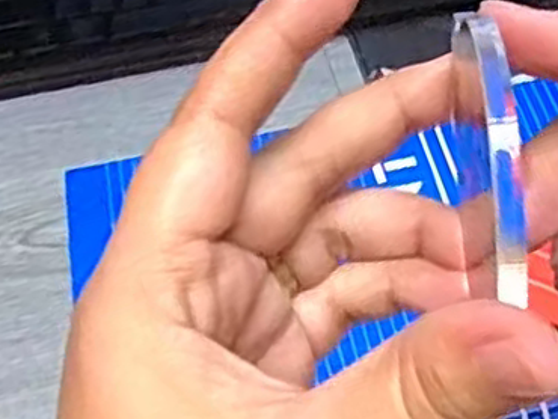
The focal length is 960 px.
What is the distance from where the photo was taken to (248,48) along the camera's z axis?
7.23 inches

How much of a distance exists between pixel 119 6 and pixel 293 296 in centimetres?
35.1

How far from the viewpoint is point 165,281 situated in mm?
176

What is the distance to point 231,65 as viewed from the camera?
0.183 m

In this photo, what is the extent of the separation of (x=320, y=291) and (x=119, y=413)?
61 millimetres

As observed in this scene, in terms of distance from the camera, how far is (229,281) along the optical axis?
0.186 metres

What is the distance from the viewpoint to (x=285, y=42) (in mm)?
185

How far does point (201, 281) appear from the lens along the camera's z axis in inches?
7.08

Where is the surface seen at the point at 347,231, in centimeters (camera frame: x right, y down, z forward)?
(1.5, 0.5, 21.7)

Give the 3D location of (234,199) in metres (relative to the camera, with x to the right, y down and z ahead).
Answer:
(-0.008, -0.002, 0.182)

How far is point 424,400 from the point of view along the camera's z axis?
0.157 metres

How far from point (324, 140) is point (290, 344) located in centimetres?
4.6

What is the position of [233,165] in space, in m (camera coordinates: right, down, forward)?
(-0.009, -0.008, 0.181)

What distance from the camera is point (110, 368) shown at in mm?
176

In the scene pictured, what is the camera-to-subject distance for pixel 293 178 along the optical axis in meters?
0.202
